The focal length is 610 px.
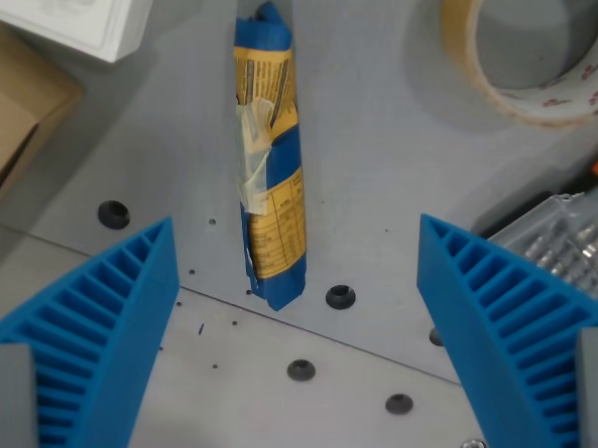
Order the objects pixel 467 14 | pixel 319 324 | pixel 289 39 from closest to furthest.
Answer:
pixel 467 14
pixel 289 39
pixel 319 324

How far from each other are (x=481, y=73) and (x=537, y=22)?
2.61 inches

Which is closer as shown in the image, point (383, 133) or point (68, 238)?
point (383, 133)

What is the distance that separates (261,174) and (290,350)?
0.453 feet

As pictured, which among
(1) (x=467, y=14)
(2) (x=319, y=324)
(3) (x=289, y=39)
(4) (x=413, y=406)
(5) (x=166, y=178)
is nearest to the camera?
(1) (x=467, y=14)

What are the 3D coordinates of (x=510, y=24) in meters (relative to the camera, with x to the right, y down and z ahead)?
(0.103, -0.097, 0.301)

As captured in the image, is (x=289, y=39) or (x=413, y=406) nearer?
(x=289, y=39)

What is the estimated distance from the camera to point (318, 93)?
1.031 feet

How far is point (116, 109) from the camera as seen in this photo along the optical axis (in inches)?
12.50

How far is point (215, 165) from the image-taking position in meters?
0.331

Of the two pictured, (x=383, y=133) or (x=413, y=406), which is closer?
(x=383, y=133)

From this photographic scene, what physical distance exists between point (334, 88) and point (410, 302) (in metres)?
0.139

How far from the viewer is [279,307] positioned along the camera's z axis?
1.085 feet

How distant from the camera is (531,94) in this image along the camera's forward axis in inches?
12.02

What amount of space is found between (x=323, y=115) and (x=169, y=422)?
0.233m

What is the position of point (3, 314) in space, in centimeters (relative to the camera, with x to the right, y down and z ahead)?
(-17.9, 5.5, 37.2)

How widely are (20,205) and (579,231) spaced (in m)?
0.304

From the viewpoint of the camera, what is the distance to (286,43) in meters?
0.270

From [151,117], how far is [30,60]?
62mm

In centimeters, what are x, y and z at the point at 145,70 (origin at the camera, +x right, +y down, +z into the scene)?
(-7.7, -7.7, 30.9)

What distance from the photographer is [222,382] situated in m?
0.395

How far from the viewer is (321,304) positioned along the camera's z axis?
36.9cm

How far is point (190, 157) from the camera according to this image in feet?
1.079
